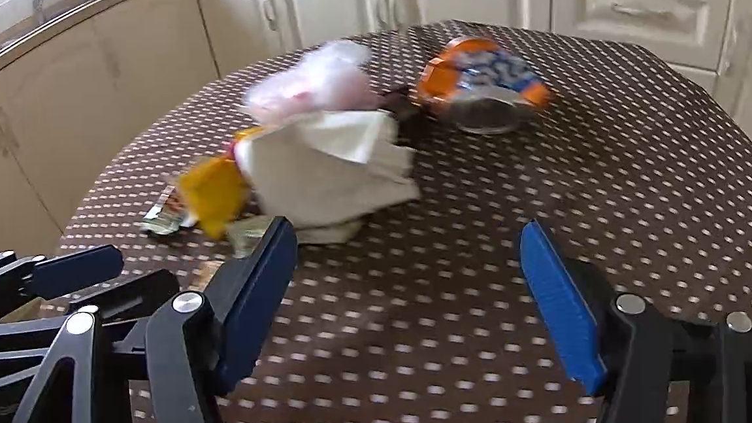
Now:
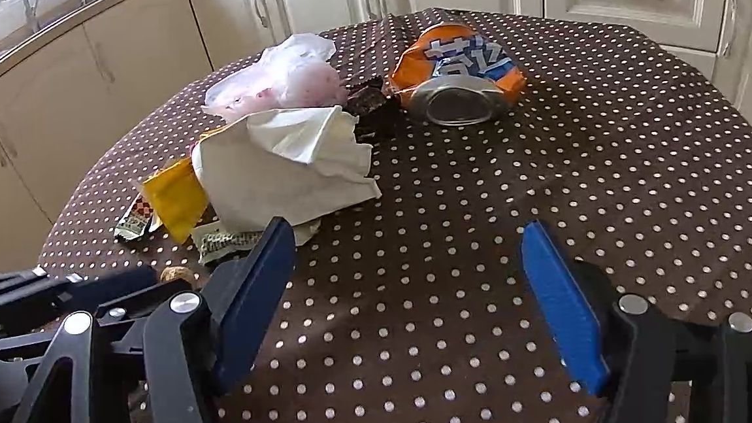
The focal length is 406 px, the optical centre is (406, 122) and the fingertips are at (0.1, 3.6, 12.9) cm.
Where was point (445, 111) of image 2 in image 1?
[475, 120]
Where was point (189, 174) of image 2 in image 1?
[226, 172]
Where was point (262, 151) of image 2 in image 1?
[313, 151]
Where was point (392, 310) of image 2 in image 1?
[425, 305]
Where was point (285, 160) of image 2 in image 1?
[338, 160]
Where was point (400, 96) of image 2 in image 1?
[430, 104]
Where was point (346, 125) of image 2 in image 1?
[389, 129]
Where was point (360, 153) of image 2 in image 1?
[400, 156]
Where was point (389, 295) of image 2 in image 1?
[422, 290]
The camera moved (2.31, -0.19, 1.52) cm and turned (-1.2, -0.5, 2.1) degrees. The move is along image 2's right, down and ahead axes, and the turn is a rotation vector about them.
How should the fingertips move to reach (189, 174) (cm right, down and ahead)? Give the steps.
In image 1: (226, 172)
Lens distortion: too large to triangulate
Estimated depth ≈ 22.8 cm
Right of the camera ≈ -13.7 cm
Down from the camera ≈ 3.3 cm
From the fingertips = (right, down, depth) − fingertips = (-13.7, 3.3, 22.8) − (0.1, 3.6, 12.9) = (-13.8, -0.3, 9.9) cm
If I closed now, would that point be between the fingertips? no
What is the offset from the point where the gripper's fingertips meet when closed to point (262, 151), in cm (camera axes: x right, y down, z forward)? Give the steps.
In image 1: (313, 151)
Lens distortion: too large to triangulate
Estimated depth ≈ 18.3 cm
Right of the camera ≈ -6.8 cm
Down from the camera ≈ 1.4 cm
From the fingertips = (right, down, depth) − fingertips = (-6.8, 1.4, 18.3) − (0.1, 3.6, 12.9) = (-6.9, -2.2, 5.4) cm
If I closed now, would that point be between the fingertips? no
